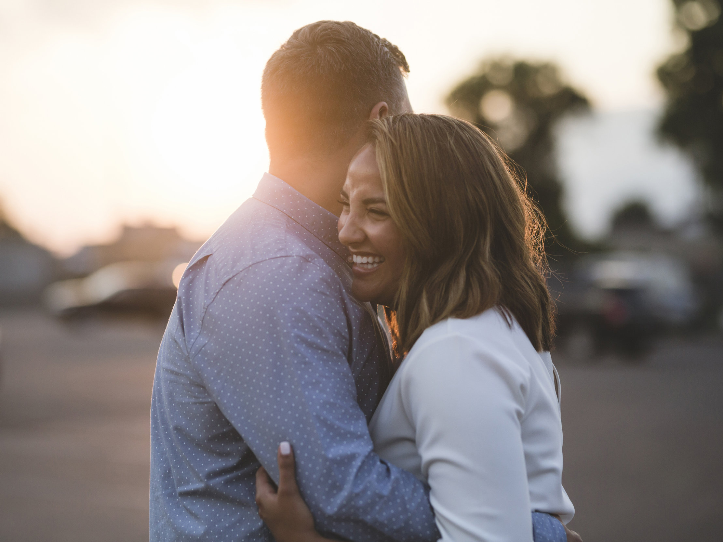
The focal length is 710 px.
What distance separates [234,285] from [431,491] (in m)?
0.60

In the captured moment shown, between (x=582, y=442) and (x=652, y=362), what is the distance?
902 cm

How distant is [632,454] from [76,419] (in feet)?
23.0

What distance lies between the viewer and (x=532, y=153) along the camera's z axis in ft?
143

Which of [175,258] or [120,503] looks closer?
[120,503]

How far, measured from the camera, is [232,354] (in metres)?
1.49

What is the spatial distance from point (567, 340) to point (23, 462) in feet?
41.9

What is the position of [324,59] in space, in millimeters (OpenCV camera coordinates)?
(-99, -560, 1880)

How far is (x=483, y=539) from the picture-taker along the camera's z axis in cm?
138

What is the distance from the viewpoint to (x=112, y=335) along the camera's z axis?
23340 millimetres

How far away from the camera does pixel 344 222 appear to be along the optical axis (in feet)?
5.98

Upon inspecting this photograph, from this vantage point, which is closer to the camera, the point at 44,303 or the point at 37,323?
the point at 37,323

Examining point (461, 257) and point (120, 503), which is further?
point (120, 503)

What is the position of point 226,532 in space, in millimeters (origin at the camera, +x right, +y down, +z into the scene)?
(-302, 588, 1595)

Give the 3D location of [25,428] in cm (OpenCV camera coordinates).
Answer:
(-421, 197, 895)

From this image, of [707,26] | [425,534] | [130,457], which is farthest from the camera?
[707,26]

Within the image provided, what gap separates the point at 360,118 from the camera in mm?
1960

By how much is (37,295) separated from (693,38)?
124 ft

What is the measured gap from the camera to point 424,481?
5.03 feet

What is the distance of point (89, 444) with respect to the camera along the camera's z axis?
26.6 feet

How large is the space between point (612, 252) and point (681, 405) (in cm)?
4218

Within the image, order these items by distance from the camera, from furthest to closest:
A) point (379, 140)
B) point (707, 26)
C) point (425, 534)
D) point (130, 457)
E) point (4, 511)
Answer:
point (707, 26) → point (130, 457) → point (4, 511) → point (379, 140) → point (425, 534)

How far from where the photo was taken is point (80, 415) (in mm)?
9846
